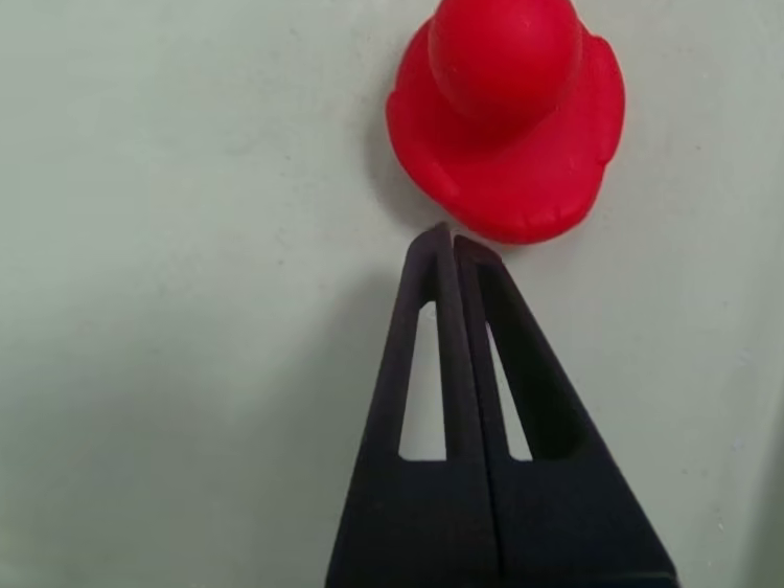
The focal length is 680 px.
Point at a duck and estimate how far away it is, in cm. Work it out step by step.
Location: (506, 99)
Edge pixels: (450, 214), (570, 0)
Apparent size = √((570 - 450)² + (214 - 0)²) = 245 px
True size ≈ 4.3 cm
Distance from the camera = focal length · true size / apparent size = 680 · 4.3 / 245 = 11.9 cm
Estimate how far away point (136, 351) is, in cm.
15.5
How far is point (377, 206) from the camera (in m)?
0.150
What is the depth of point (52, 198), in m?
0.153
